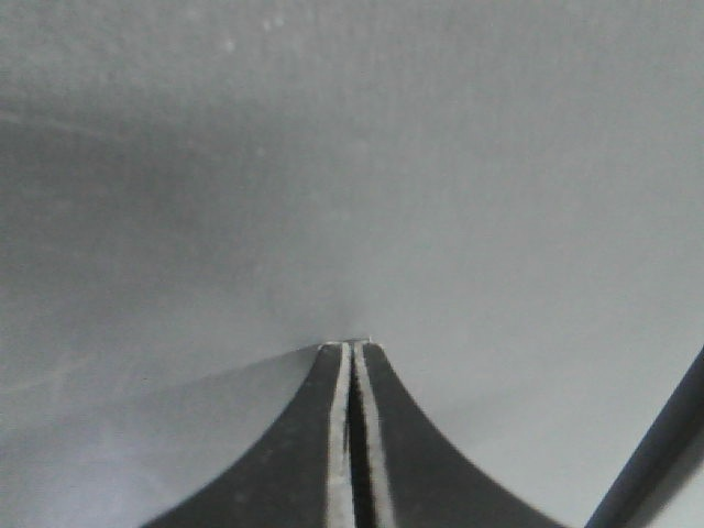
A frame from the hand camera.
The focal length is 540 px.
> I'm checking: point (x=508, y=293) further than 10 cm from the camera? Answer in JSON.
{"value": true}
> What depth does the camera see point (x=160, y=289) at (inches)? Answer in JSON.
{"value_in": 3.9}
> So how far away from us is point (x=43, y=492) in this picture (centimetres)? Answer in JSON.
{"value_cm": 12.2}
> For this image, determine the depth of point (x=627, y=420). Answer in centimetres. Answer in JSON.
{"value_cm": 18.4}
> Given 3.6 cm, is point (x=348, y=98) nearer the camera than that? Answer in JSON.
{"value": false}
